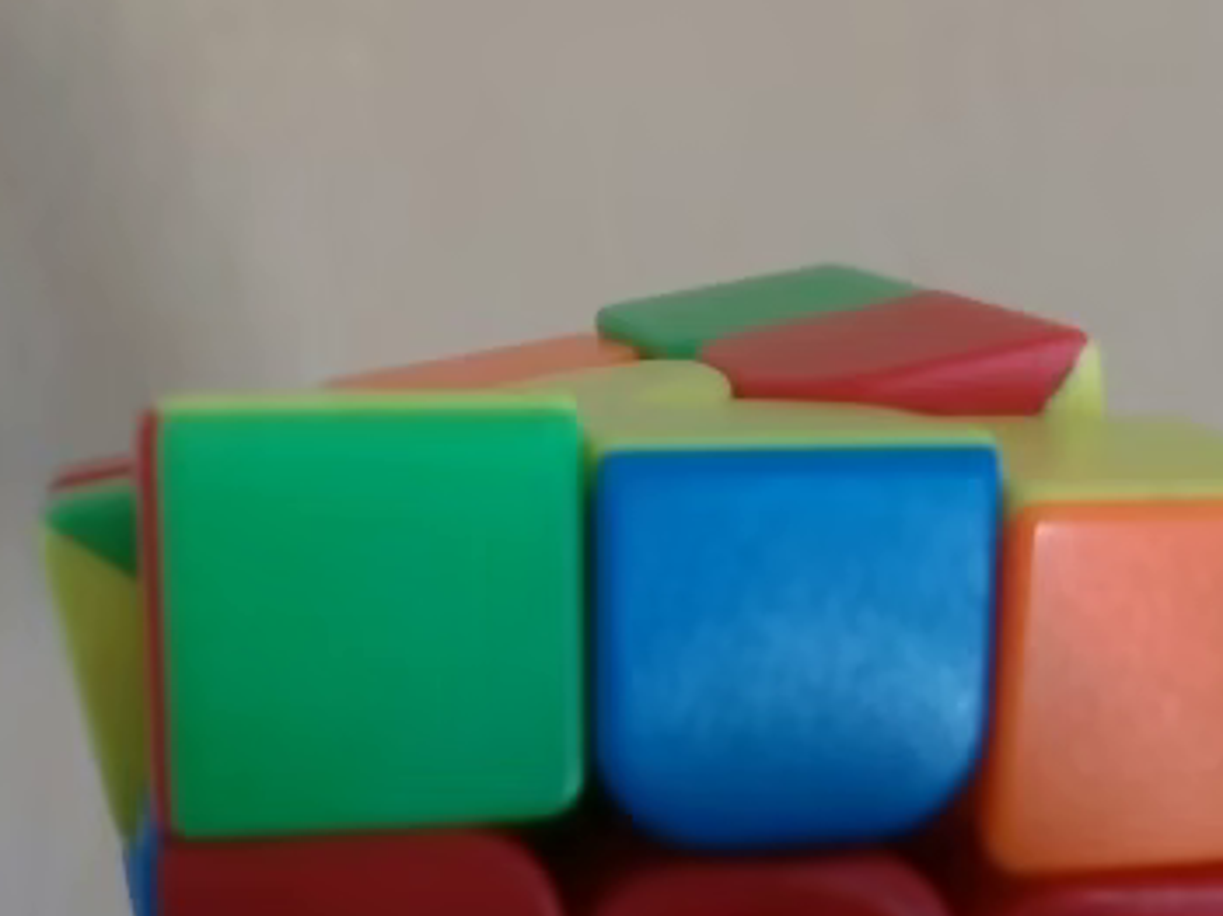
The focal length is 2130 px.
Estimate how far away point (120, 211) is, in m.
0.23
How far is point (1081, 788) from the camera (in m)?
0.09
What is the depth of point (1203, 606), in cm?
9.0
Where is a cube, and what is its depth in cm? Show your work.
Position in the image: (365, 578)
Opposite edges: (358, 396), (378, 826)
Size in the image = sqrt((378 - 358)^2 + (826 - 396)^2) = 430 px
Actual size ≈ 1.7 cm
Distance = focal length * actual size / size in the image = 2130 * 1.7 / 430 = 8.4 cm
